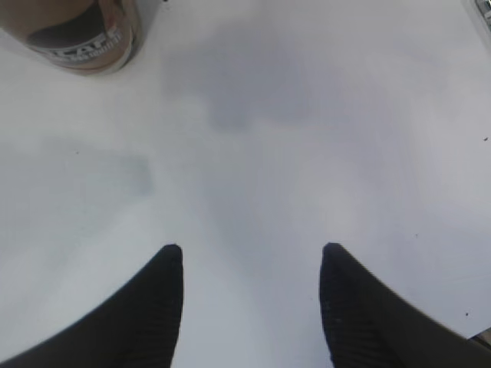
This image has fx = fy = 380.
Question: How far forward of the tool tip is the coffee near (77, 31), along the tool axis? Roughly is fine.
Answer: 6 cm

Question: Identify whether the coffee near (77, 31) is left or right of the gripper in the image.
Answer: left

